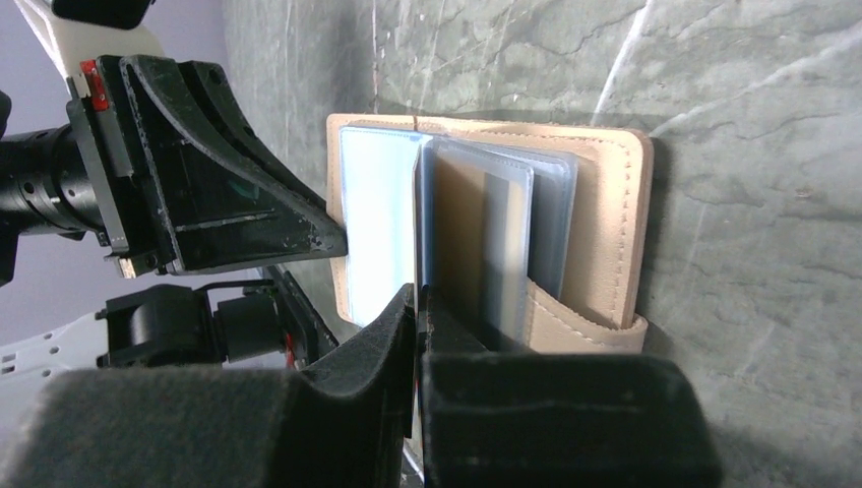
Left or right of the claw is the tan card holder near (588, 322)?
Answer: Right
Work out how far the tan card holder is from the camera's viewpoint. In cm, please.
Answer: 9.8 centimetres
